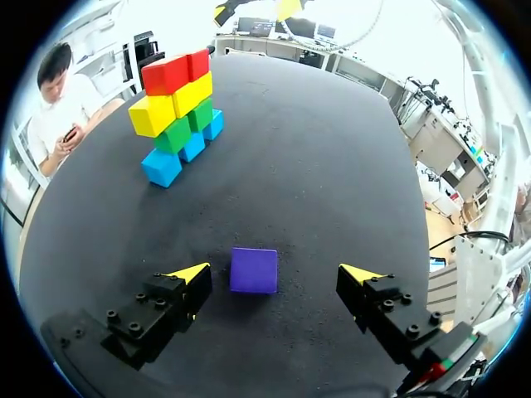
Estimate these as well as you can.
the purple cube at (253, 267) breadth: 30 mm
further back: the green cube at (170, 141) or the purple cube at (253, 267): The green cube
